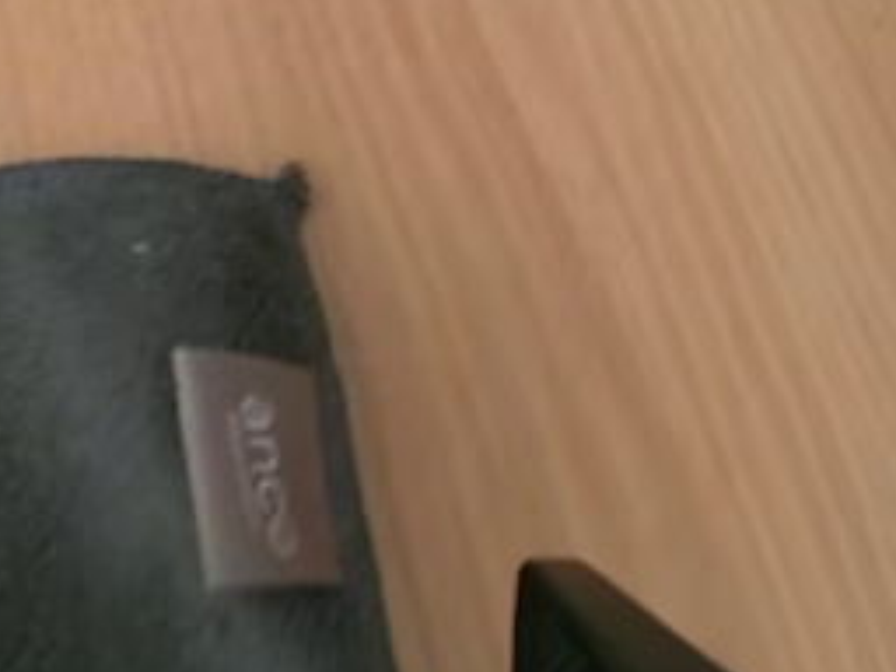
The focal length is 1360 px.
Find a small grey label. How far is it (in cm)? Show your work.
Position in the image: (246, 407)
Opposite edges: (240, 353), (271, 586)
Apparent size = √((271 - 240)² + (586 - 353)²) = 235 px
Real size ≈ 3.2 cm
Depth = focal length × real size / apparent size = 1360 × 3.2 / 235 = 18.5 cm
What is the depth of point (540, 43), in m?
0.227
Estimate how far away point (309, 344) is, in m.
0.197
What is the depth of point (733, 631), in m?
0.196
